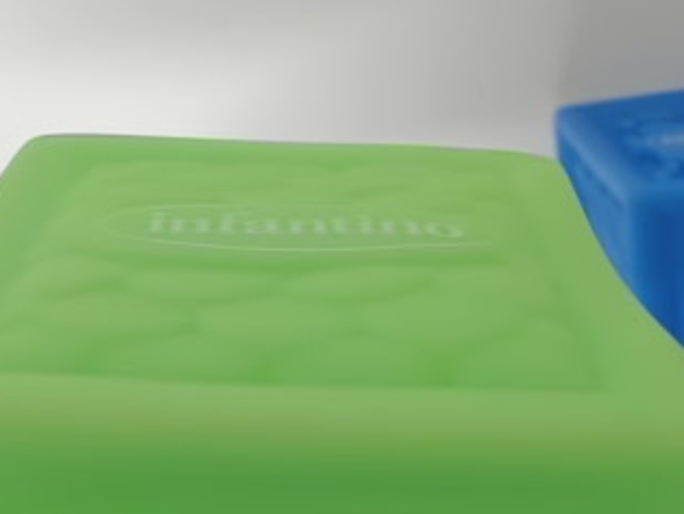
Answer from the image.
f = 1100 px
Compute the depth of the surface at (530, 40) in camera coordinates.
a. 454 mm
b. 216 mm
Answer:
b
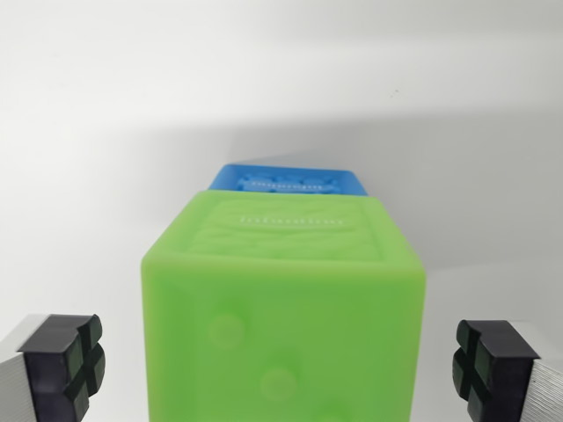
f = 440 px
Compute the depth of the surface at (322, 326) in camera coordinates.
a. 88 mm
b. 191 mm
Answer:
a
